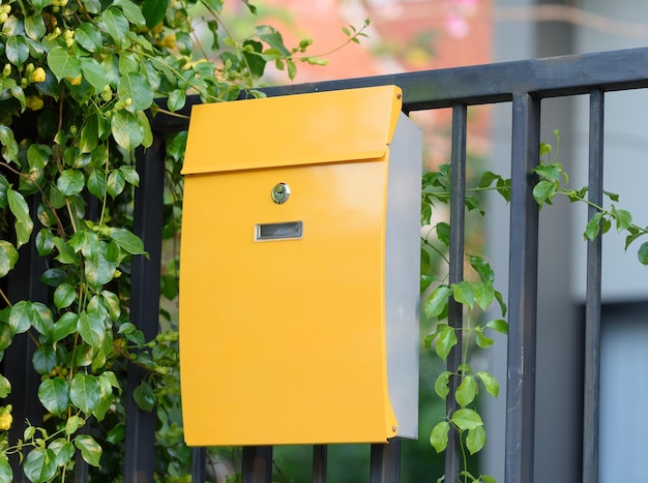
**Question:** Depth reading at the green leaf @ [20, 217]? (in m)
**Answer:** 1.64 m

**Question:** Guess how far point [205, 77] is from the lens. (in m)
**Answer:** 1.75 m

**Question:** Depth reading at the mailbox lid? (in m)
**Answer:** 1.63 m

**Question:** how far apart the yellow mailbox @ [301, 269] and point [205, 77]
(in m)
**Answer:** 0.29 m

**Question:** More than 1 m between the camera and the yellow mailbox?
**Answer:** Yes

**Question:** Checking: how far is point [604, 59] from my camera right now? (in m)
**Answer:** 1.57 m

**Question:** What is the depth value of point [31, 310]? (in m)
**Answer:** 1.66 m

